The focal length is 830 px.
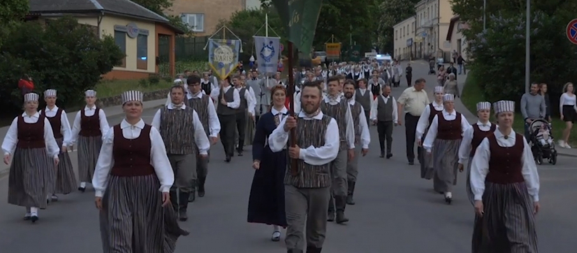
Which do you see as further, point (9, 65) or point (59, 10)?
point (59, 10)

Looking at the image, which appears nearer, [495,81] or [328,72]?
[495,81]

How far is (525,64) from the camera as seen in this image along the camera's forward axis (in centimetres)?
2761

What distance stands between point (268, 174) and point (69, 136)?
4.16 meters

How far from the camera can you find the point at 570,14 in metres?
29.6

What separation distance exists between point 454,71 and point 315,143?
35429mm

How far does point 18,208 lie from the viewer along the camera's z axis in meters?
12.3

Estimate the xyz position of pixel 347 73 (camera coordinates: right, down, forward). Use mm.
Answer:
(3115, -2810, 44213)

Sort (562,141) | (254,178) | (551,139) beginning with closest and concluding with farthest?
(254,178) < (551,139) < (562,141)

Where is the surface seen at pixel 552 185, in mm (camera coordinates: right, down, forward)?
(4589, 1031, 14434)

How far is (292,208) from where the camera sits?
710cm

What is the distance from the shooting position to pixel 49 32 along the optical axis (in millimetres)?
29371

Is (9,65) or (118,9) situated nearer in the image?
(9,65)

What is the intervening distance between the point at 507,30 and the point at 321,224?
948 inches

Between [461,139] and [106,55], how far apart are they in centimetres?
1922

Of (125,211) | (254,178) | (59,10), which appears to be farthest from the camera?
(59,10)

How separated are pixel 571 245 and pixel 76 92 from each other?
911 inches

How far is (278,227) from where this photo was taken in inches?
381

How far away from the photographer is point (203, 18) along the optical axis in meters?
63.3

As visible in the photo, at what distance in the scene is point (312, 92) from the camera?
7157 millimetres

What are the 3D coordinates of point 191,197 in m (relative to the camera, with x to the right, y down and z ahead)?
(-1.46, 1.07, 12.56)

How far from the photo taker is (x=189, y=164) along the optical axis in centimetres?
1038

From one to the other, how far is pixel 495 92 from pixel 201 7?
36518 mm
